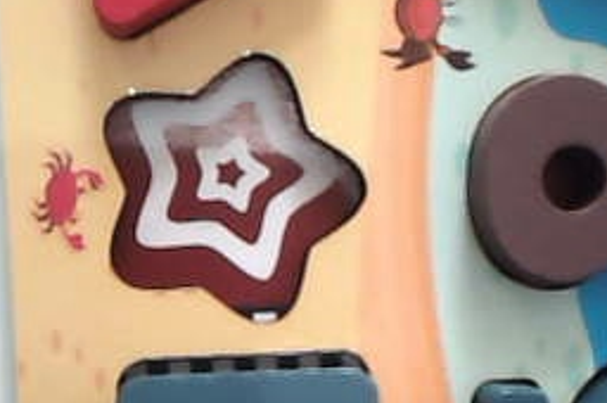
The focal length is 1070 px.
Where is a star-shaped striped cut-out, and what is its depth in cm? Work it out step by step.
Pixel: (231, 188)
Edges: (115, 238), (348, 157)
Apparent size = √((348 − 115)² + (238 − 157)²) = 247 px
Real size ≈ 3.3 cm
Depth = focal length × real size / apparent size = 1070 × 3.3 / 247 = 14.3 cm
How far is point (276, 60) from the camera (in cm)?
14.1
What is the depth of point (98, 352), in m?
0.143
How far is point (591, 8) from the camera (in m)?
0.145
